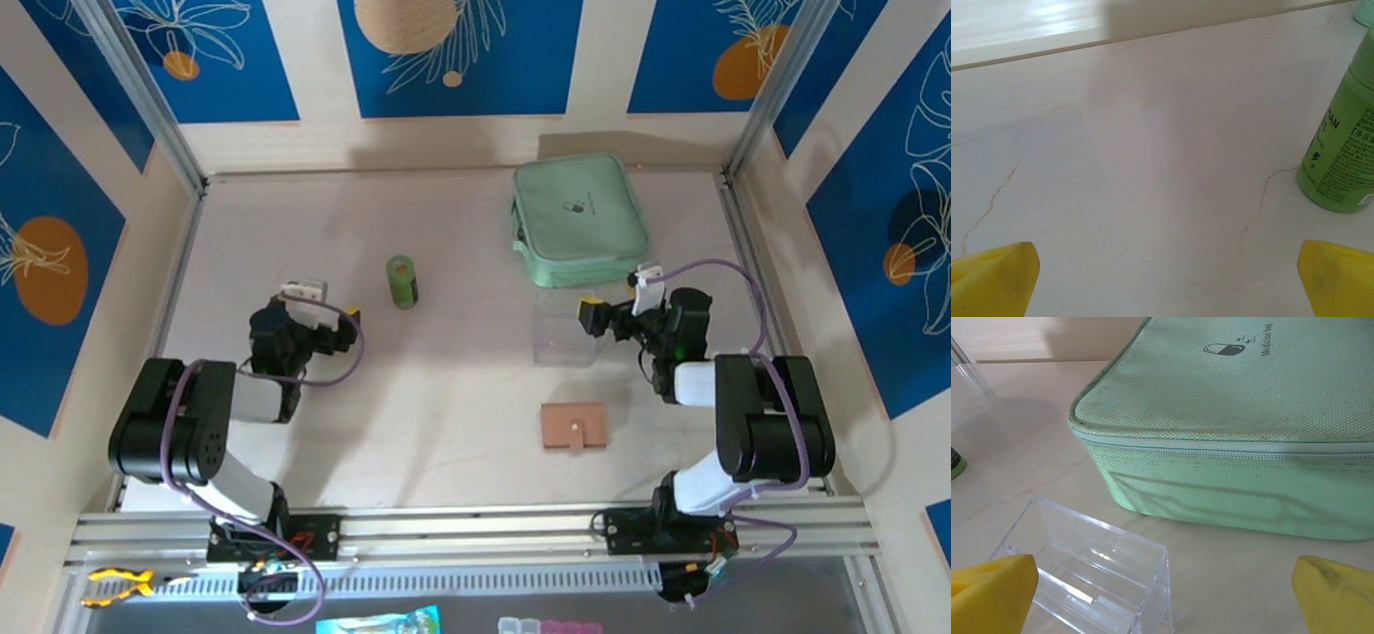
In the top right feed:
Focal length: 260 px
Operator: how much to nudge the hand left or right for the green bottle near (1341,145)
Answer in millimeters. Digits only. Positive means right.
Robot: +98
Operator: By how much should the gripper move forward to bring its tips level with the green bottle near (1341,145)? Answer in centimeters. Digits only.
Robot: 6.3
